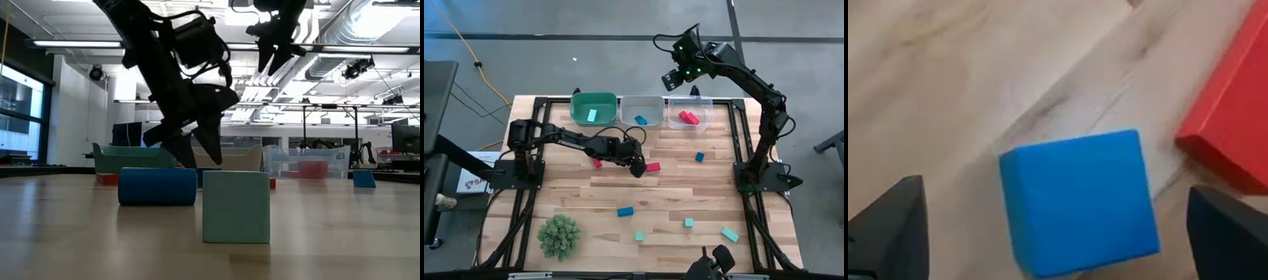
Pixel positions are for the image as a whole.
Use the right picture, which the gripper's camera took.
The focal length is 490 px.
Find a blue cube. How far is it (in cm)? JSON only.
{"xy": [1079, 200], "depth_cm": 10.9}
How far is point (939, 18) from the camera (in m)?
0.137
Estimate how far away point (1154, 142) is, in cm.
14.6
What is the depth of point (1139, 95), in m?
0.147
